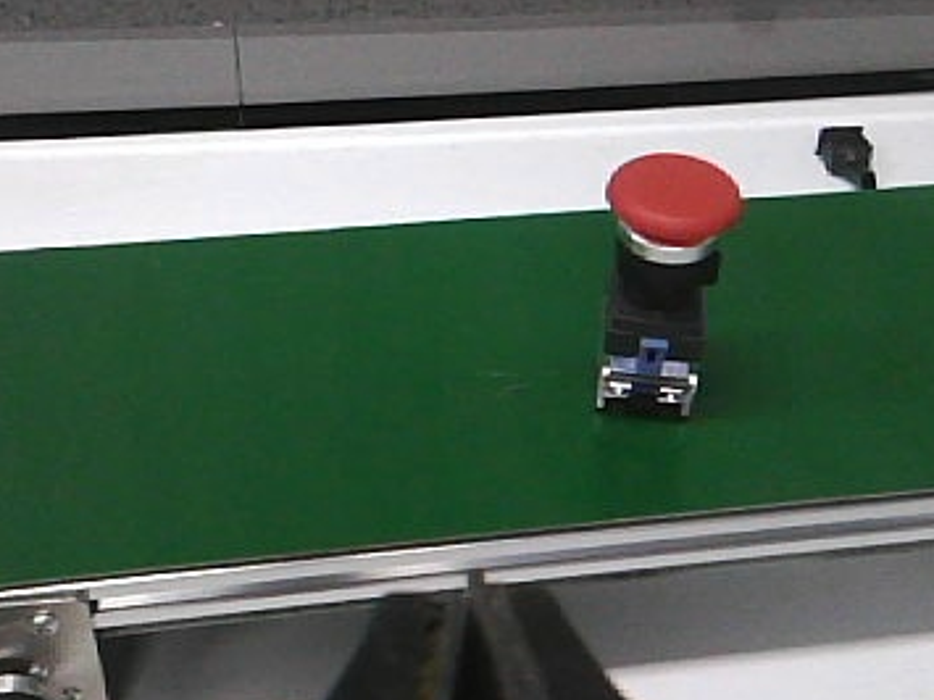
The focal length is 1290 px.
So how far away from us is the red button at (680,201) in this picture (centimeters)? 35.3 cm.
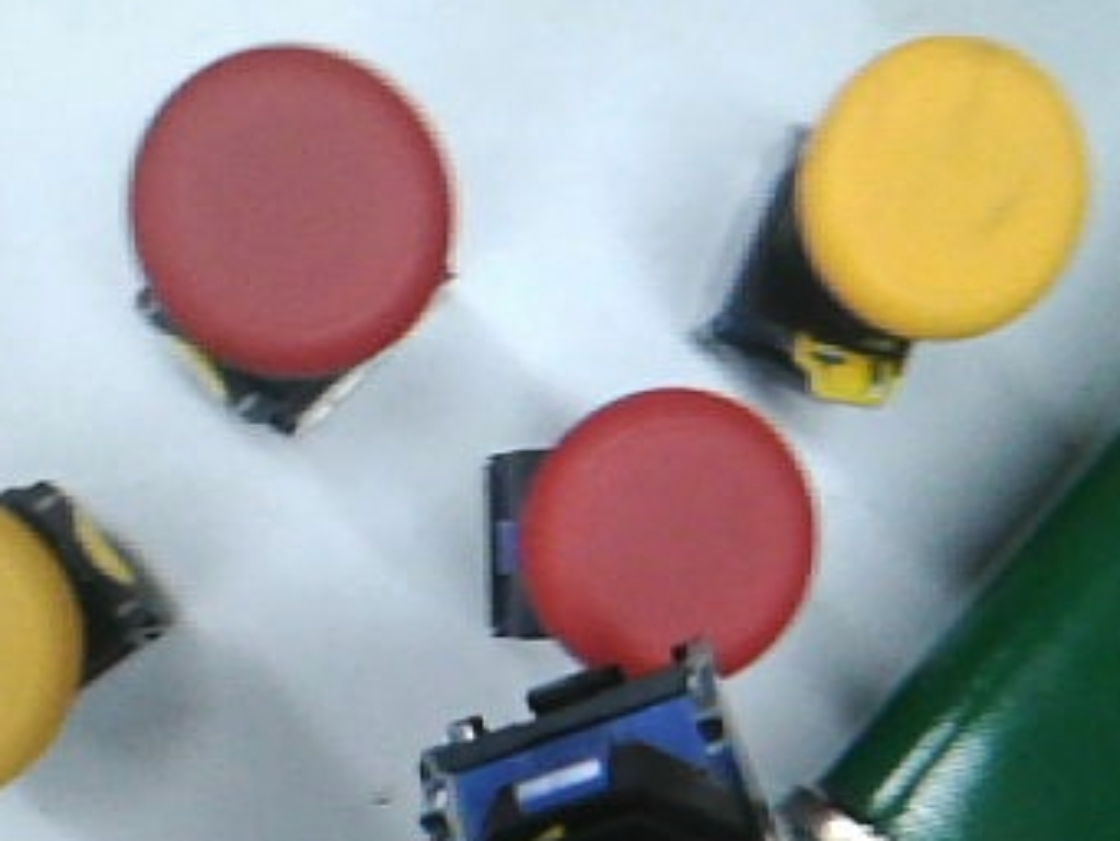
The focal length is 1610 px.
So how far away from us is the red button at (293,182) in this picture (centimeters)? 19.0 cm.
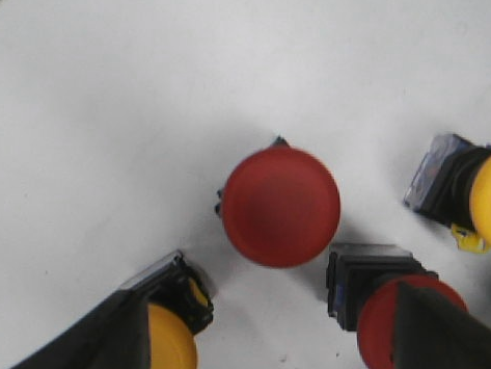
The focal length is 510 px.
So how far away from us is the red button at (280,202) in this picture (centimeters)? 16.0 cm.
